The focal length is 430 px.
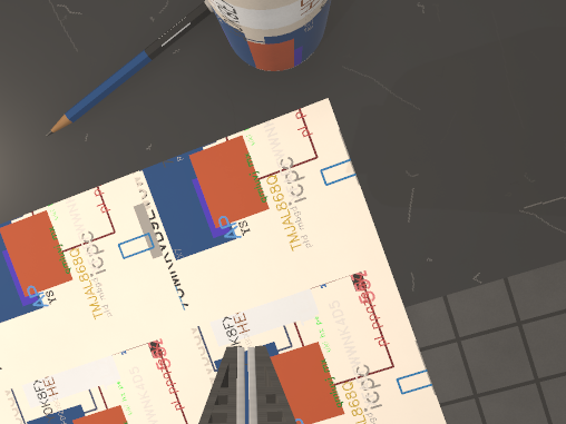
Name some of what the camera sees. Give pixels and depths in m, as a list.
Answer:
- pencil [134,65]: 0.226 m

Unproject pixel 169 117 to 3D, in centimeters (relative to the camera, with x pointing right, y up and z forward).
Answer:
(-6.3, 5.3, 23.5)

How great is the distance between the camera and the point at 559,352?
24.2 cm

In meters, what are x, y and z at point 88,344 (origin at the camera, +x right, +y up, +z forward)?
(-0.114, -0.077, 0.248)

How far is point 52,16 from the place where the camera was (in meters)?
0.23

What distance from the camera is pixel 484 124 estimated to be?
23.2cm

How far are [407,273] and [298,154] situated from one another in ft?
0.28

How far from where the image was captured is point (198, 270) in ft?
0.79

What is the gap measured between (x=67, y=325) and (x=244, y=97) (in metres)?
0.17

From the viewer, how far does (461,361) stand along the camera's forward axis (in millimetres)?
244

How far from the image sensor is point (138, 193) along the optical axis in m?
0.24

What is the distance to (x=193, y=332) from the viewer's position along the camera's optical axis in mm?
245

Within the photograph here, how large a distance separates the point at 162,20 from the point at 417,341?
0.22 m

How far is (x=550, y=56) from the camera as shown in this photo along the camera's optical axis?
0.748 ft
